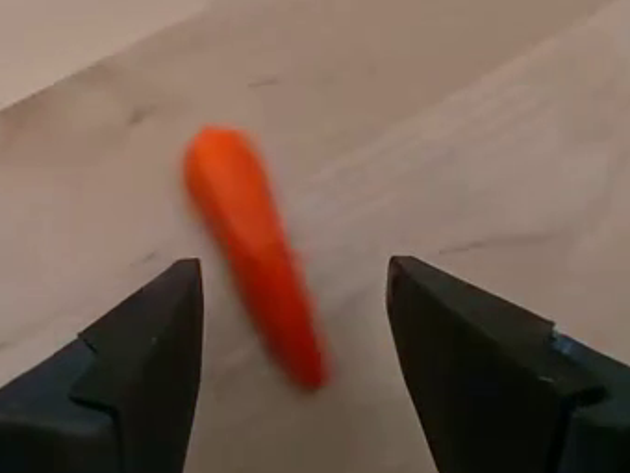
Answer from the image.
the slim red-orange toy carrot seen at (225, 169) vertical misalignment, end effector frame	Up by 1.6 centimeters
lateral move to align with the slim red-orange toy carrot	Left by 1.3 centimeters
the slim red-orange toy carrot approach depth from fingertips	2.1 centimeters
